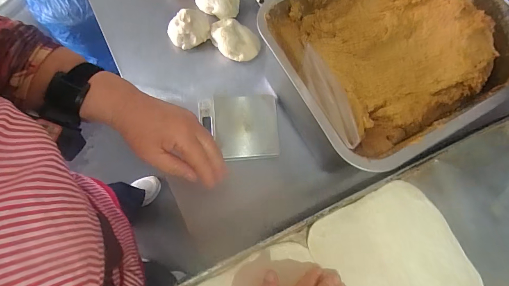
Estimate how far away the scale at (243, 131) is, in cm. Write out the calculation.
Edge pixels: (200, 122), (277, 122)
Actual size: about 12.2 cm
Apparent size = 277 - 200 = 77 px
Focal length: about 310 px
Depth = focal length * actual size / apparent size = 310 * 12.2 / 77 = 49.1 cm
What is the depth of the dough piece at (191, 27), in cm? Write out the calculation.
Edge pixels: (167, 29), (210, 29)
Actual size: about 7.6 cm
Apparent size = 210 - 167 = 43 px
Depth = focal length * actual size / apparent size = 310 * 7.6 / 43 = 54.8 cm
